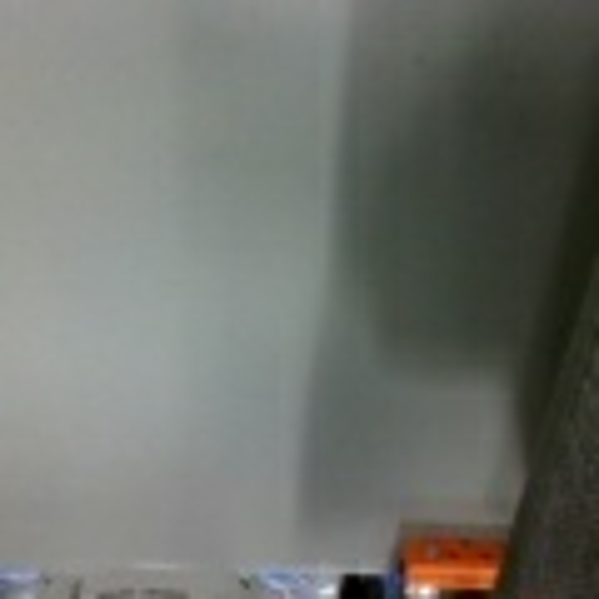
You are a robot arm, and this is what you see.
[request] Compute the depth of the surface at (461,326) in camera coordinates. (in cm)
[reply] 29
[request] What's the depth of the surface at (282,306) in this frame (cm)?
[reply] 29
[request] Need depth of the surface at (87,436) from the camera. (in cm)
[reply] 31
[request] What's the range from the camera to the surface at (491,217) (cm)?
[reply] 27
